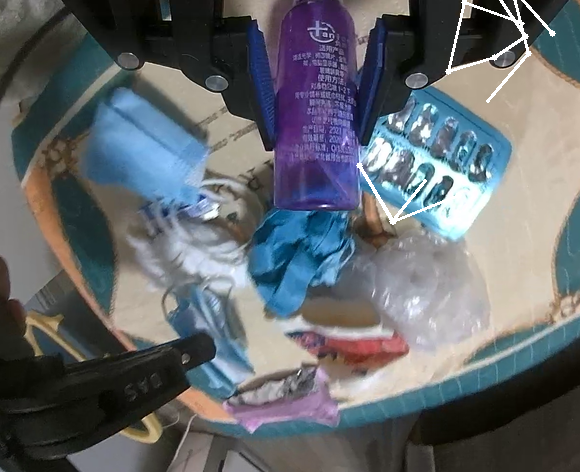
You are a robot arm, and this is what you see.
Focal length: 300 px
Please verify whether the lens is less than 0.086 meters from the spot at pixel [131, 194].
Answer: No.
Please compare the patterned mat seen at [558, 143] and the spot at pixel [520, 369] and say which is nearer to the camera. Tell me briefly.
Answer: The patterned mat seen at [558, 143], by the look of it.
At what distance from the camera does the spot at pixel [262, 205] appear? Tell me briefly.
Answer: Roughly 0.18 meters.
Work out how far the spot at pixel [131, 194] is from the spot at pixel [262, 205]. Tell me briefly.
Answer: It's about 0.09 meters.
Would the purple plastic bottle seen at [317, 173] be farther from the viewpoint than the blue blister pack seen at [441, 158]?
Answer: No.
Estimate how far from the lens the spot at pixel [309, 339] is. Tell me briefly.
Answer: Around 0.20 meters.
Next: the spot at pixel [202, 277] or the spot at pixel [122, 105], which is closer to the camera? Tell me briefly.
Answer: The spot at pixel [122, 105] is closer to the camera.
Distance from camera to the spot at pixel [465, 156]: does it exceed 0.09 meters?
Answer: Yes.
